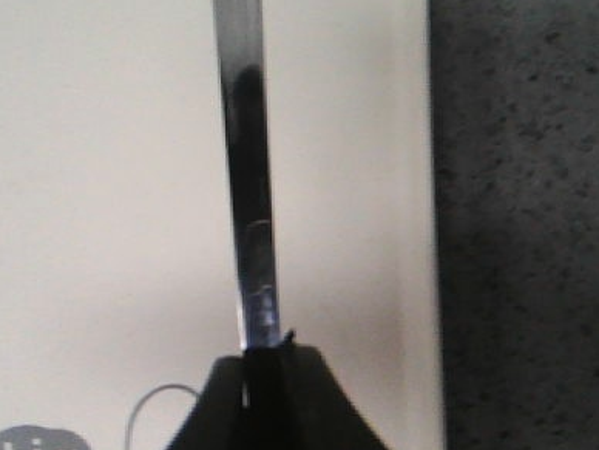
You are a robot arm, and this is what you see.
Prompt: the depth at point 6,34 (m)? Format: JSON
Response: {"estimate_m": 0.23}

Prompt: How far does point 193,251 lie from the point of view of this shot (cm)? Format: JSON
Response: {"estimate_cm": 22}

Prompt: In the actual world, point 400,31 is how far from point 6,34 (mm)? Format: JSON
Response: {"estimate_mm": 120}

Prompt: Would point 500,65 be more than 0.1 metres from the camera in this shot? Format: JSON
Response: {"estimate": true}

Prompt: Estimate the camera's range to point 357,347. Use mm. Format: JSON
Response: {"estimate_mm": 212}

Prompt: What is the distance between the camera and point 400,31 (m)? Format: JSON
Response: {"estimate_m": 0.22}

